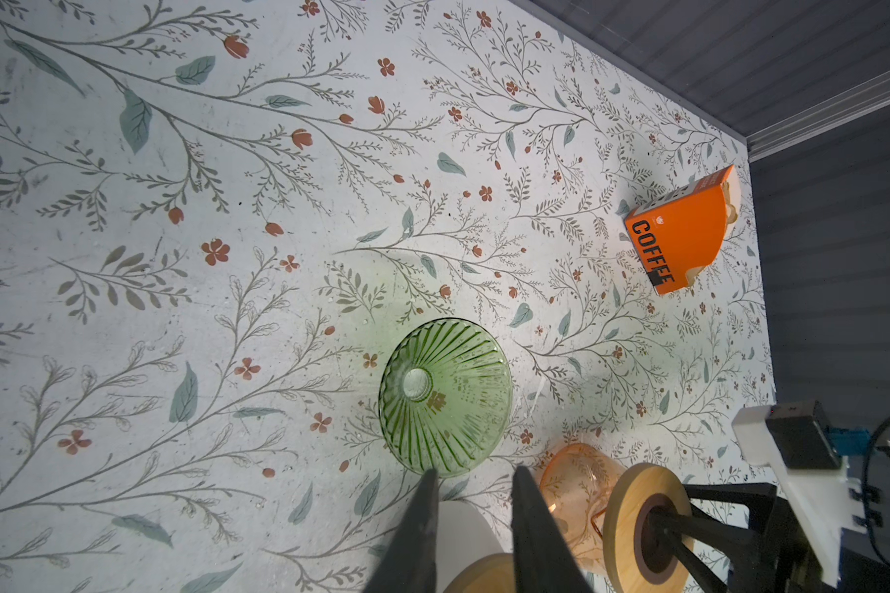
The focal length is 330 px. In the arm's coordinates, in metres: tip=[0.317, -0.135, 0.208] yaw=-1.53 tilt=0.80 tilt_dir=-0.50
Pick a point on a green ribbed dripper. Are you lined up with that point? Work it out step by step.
Green ribbed dripper: pixel (446, 375)
Going straight down, the gripper lands at: (378, 427)
Offset right in the picture ≈ 0.067 m
Offset up in the picture ≈ 0.025 m
Picture right, in the arm's axes = (cos(yaw), sin(yaw)) = (cos(-1.53), sin(-1.53)) = (0.041, -0.999)
Picture up, in the arm's axes = (-sin(yaw), cos(yaw)) = (0.999, 0.041)
Move = offset right × picture right + offset up × picture up = 0.067 × (0.041, -0.999) + 0.025 × (0.999, 0.041) = (0.028, -0.066) m
New position = tip + move = (0.317, -0.135) + (0.028, -0.066) = (0.345, -0.201) m
Distance to move = √(0.028² + (-0.066)²) = 0.072 m
Lined up (within 0.02 m)? 0.072 ≥ 0.02, so no
